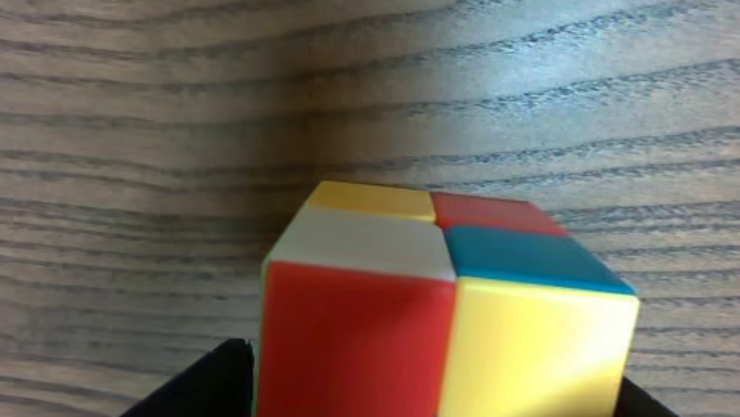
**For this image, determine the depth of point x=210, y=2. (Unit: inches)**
Its depth is about 4.3 in.

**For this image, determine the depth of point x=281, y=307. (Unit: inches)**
Its depth is about 2.7 in.

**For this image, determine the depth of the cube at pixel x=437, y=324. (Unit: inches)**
Its depth is about 2.6 in.

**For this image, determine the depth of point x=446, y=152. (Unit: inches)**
Its depth is about 4.5 in.

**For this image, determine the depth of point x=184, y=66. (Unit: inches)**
Its depth is about 4.4 in.

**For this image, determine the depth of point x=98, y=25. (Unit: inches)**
Its depth is about 4.4 in.

